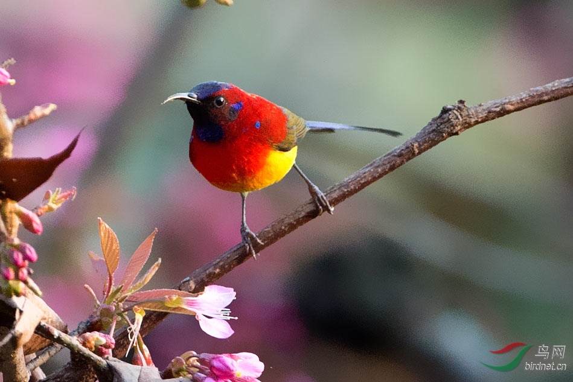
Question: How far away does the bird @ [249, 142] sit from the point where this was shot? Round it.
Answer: ~31 centimetres

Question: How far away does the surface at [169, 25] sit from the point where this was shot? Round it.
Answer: ~35 centimetres

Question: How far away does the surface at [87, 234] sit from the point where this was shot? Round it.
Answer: ~33 centimetres

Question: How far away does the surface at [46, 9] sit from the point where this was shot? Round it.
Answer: ~33 centimetres

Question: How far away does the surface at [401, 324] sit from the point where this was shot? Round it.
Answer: ~37 centimetres

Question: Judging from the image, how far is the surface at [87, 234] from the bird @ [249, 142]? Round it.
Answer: ~8 centimetres

